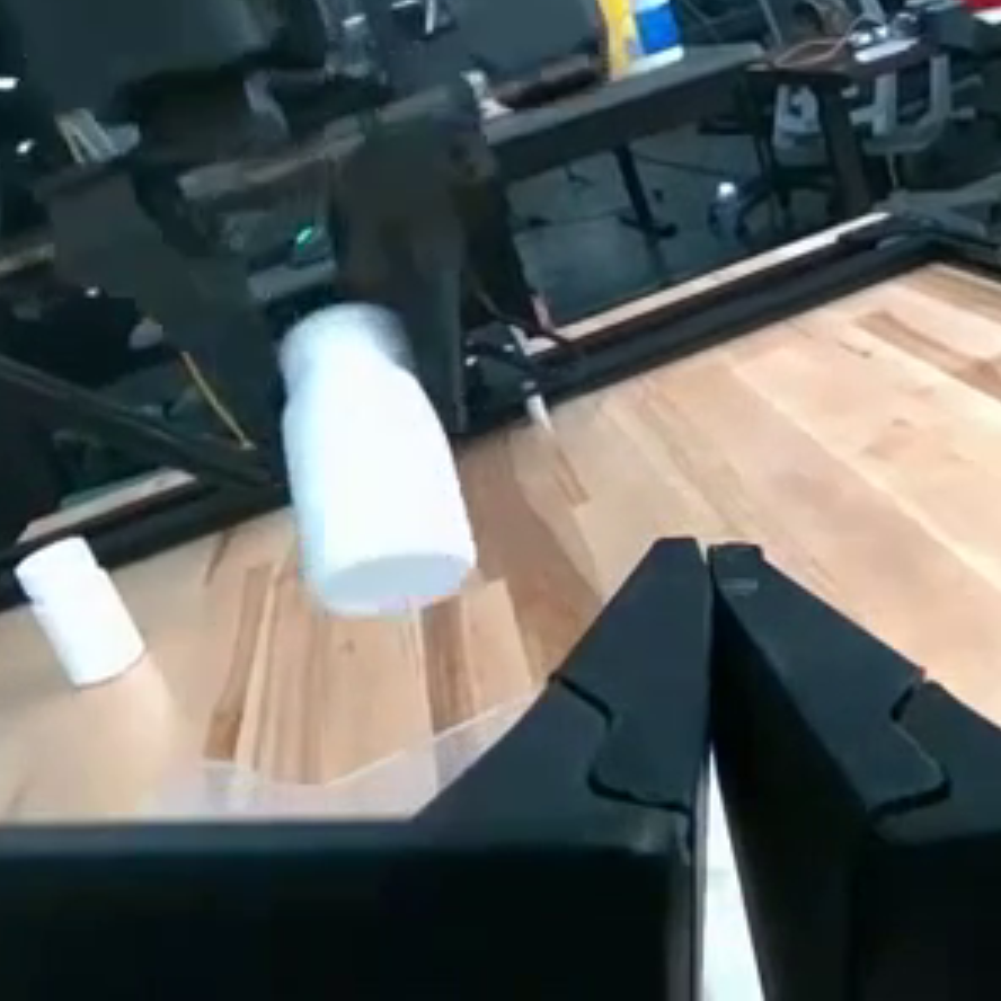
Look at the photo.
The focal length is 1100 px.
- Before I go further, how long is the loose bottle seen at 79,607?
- 81 millimetres
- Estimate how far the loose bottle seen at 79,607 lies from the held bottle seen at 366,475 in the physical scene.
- 427 millimetres
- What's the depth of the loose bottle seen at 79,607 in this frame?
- 586 millimetres
